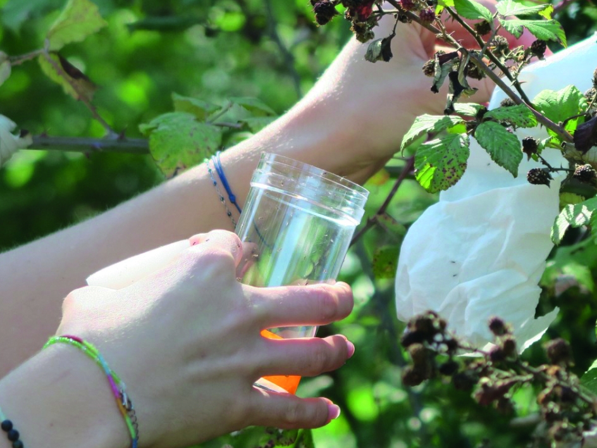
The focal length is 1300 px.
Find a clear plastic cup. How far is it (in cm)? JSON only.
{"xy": [296, 233], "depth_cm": 56.3}
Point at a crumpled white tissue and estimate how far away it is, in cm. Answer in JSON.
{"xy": [493, 226], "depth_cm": 57.4}
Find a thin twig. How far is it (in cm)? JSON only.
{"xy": [35, 145], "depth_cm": 74.0}
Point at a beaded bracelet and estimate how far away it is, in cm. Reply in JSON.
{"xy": [113, 389], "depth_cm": 49.6}
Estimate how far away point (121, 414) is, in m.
0.497
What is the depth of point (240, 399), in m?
0.518
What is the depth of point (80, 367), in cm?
49.7
